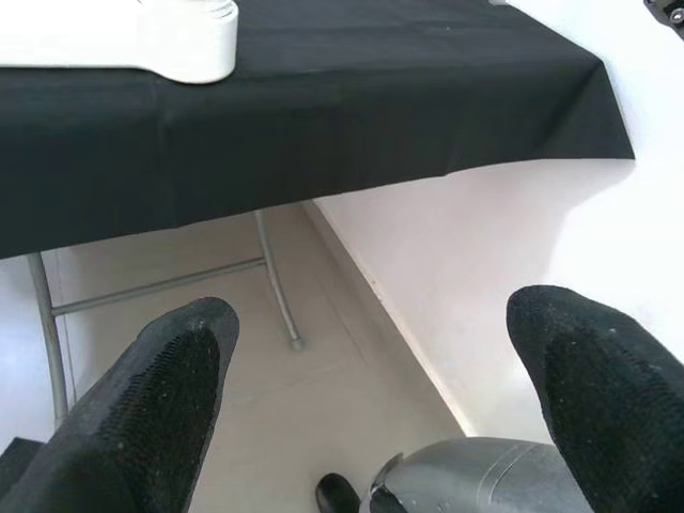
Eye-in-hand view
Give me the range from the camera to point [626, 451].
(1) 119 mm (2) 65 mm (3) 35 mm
(2)
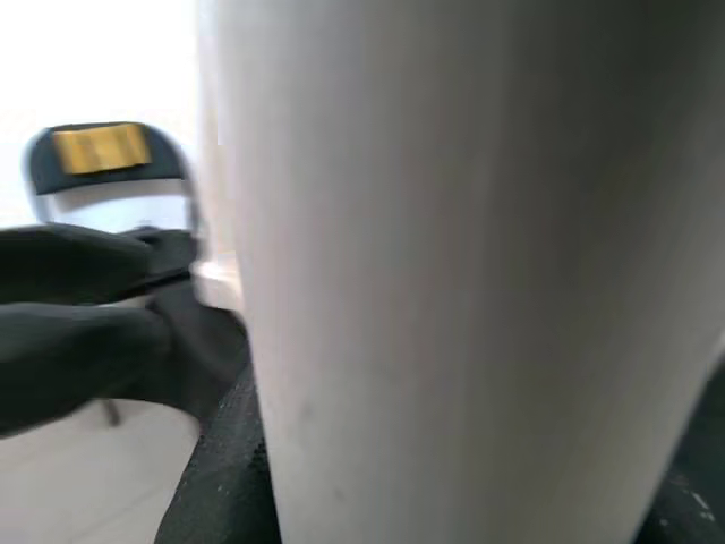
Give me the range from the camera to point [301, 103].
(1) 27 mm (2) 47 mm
(2)
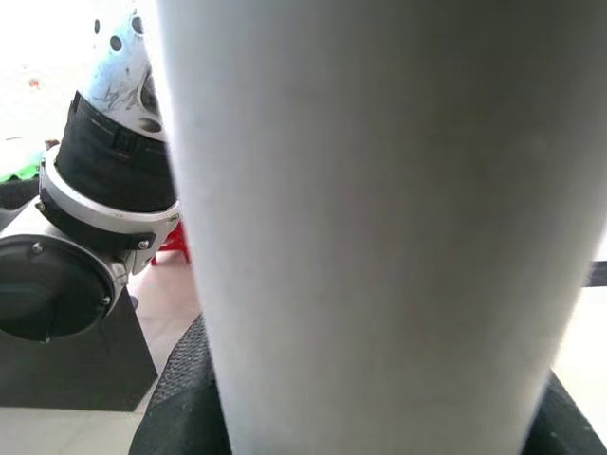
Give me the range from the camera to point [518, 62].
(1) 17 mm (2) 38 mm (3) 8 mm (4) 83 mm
(2)
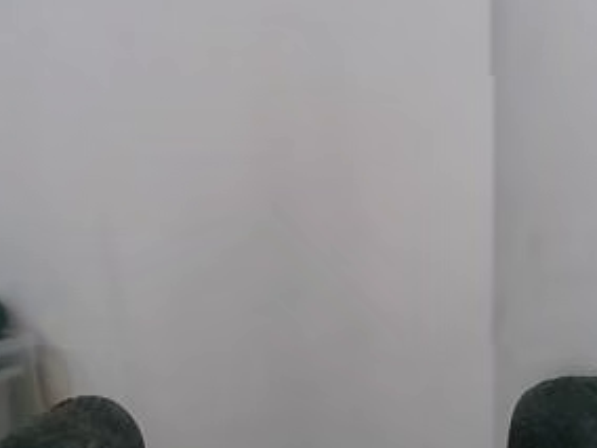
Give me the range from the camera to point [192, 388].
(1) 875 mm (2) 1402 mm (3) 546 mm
(1)
